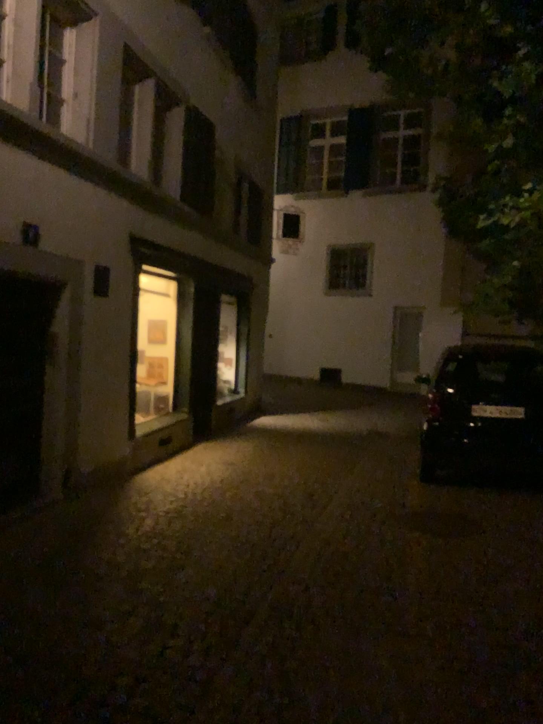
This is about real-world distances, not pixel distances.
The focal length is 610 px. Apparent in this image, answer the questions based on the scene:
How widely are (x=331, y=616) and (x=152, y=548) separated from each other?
1.46 m

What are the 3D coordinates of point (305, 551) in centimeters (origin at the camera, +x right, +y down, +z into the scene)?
(26, 145, 448)

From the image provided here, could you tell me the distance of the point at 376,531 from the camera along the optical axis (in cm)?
492

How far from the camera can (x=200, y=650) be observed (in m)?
3.05

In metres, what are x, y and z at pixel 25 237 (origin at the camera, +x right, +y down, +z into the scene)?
(-1.77, -0.84, 4.40)

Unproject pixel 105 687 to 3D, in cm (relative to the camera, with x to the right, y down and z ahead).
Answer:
(-72, 145, 265)

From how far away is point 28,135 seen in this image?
14.6ft

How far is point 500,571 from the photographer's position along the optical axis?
13.5ft

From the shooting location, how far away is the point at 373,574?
4.07m

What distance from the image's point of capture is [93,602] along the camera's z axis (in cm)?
344

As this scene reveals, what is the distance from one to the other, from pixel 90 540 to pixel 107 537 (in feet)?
0.42

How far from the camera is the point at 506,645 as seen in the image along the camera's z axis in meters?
3.15

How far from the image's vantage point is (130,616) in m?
3.31

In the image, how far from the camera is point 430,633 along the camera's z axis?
326 centimetres
